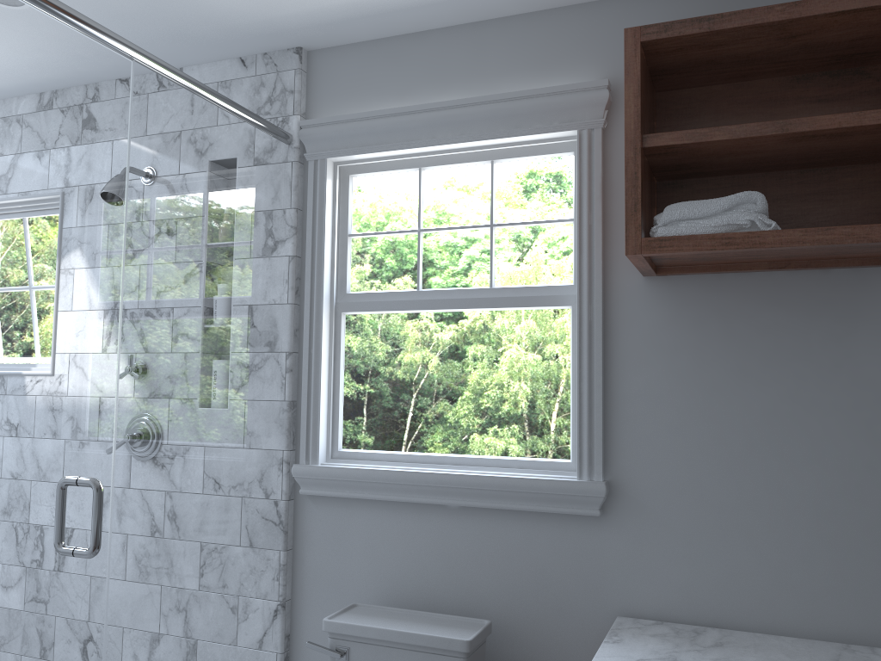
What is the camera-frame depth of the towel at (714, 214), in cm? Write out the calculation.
Edges: (650, 230), (776, 222)
True span across the view ~ 31.8 cm
Span in pixels = sqrt((776 - 650)**2 + (230 - 222)**2) = 126 px
Focal length ~ 760 px
Distance from the camera = focal length * true span / span in pixels = 760 * 31.8 / 126 = 191.8 cm
